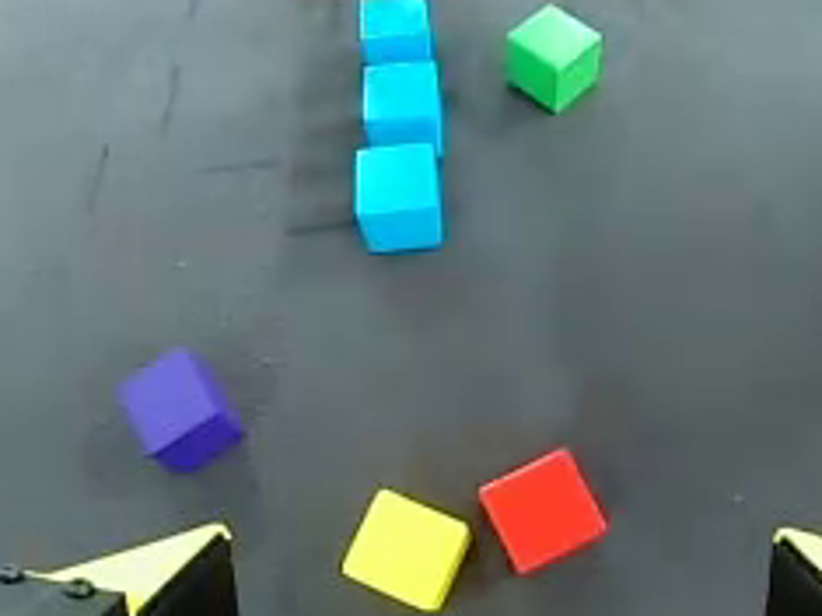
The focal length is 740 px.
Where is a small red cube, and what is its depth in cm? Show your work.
Position in the image: (547, 516)
Opposite edges: (521, 467), (565, 555)
Span in the image = √((565 - 521)² + (555 - 467)²) = 98 px
Actual span ≈ 3.1 cm
Distance from the camera = focal length × actual span / span in the image = 740 × 3.1 / 98 = 23.4 cm
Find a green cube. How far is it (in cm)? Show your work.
Position in the image: (554, 54)
Opposite edges: (521, 91), (585, 26)
Span in the image = √((585 - 521)² + (91 - 26)²) = 91 px
Actual span ≈ 4.0 cm
Distance from the camera = focal length × actual span / span in the image = 740 × 4.0 / 91 = 32.5 cm
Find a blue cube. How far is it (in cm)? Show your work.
Position in the image: (400, 176)
Opposite edges: (395, 148), (402, 250)
Span in the image = √((402 - 395)² + (250 - 148)²) = 102 px
Actual span ≈ 3.9 cm
Distance from the camera = focal length × actual span / span in the image = 740 × 3.9 / 102 = 28.3 cm
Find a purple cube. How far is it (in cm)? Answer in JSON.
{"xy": [180, 414], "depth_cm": 23.3}
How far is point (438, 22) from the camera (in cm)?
35.2
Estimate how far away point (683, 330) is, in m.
0.274
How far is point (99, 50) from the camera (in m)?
0.356
